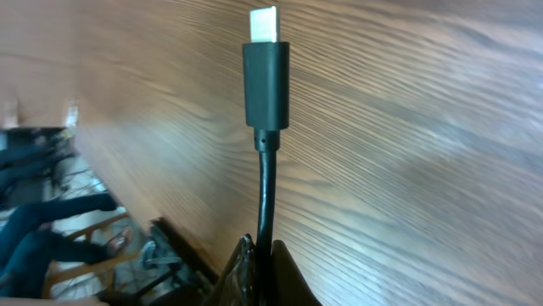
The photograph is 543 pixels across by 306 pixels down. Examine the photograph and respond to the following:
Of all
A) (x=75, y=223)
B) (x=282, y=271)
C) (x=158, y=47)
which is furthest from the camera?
(x=75, y=223)

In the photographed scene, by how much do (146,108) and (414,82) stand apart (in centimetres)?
40.6

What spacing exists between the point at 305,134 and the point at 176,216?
0.268 m

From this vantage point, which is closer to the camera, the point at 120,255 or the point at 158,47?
the point at 158,47

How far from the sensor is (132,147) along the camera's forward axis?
502 mm

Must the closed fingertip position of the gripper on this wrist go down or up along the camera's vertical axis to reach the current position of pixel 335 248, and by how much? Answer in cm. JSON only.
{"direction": "down", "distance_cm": 6.2}

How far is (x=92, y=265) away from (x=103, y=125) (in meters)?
1.556

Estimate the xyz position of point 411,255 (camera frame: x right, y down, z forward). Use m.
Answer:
(0.121, 0.088, 0.232)

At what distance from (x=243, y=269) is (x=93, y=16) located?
0.677 m

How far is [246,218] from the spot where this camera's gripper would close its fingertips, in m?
0.256

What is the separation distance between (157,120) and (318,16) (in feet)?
0.991

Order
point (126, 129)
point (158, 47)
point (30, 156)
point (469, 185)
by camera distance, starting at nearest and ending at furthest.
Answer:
1. point (469, 185)
2. point (158, 47)
3. point (126, 129)
4. point (30, 156)

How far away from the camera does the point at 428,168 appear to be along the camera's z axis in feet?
0.721

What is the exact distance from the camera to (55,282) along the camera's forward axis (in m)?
1.535

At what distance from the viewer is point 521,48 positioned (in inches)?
7.15

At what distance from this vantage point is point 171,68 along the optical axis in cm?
41.2

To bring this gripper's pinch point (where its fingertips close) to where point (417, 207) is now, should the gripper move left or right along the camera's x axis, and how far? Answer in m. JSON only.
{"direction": "right", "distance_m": 0.123}

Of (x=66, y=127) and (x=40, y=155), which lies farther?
(x=40, y=155)

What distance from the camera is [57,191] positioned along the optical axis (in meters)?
3.133

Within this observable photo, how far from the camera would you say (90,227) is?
201.6 cm

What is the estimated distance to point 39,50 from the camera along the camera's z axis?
0.562 meters

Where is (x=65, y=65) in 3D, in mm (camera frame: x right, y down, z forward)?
(-453, -192, 606)

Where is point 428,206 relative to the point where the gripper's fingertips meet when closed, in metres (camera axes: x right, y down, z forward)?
(0.129, 0.009, 0.127)

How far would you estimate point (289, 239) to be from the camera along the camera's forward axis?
1.008 ft

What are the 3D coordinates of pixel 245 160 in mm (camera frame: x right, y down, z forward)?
(-29, 10, 337)

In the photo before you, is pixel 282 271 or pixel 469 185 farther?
pixel 469 185

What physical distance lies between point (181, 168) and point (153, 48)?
19.8 centimetres
